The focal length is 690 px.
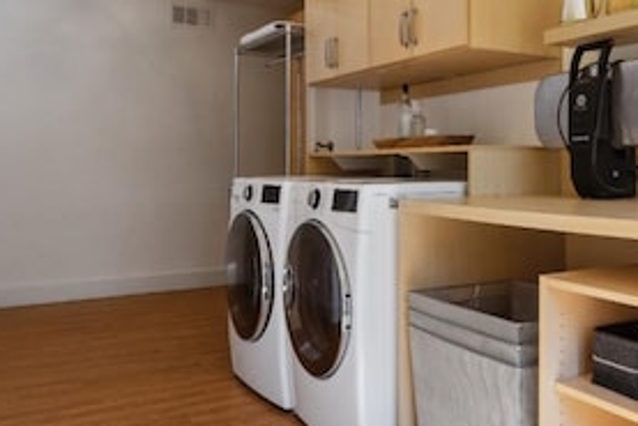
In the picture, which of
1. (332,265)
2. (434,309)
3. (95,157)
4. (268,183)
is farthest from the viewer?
(95,157)

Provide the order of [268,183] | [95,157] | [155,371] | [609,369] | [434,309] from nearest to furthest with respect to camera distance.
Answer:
[609,369]
[434,309]
[268,183]
[155,371]
[95,157]

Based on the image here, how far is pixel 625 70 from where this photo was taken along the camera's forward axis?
197 cm

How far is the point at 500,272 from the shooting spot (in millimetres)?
2262

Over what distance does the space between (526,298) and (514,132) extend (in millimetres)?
773

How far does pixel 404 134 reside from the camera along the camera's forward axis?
3.26 m

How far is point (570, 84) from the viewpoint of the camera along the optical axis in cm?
199

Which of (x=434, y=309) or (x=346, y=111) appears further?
(x=346, y=111)

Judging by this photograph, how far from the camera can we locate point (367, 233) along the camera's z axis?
2.16m

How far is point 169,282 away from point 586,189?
4271 mm

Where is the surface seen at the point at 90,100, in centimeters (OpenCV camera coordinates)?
(-159, -84, 545)

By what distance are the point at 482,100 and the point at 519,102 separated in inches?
9.5

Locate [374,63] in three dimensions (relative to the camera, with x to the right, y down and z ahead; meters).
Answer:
(0.25, -0.64, 2.92)

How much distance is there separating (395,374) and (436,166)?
104cm

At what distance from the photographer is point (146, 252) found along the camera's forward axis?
5672 mm

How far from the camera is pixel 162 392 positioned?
10.4 ft

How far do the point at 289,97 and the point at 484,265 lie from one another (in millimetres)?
2064

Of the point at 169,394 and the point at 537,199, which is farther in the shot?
the point at 169,394

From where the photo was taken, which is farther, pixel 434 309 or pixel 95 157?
pixel 95 157

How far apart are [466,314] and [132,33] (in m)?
4.35

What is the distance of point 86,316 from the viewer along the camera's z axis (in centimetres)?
485

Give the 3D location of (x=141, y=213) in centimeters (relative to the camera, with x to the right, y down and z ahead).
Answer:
(-127, -2, 564)

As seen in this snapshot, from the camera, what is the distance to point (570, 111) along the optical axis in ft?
6.45
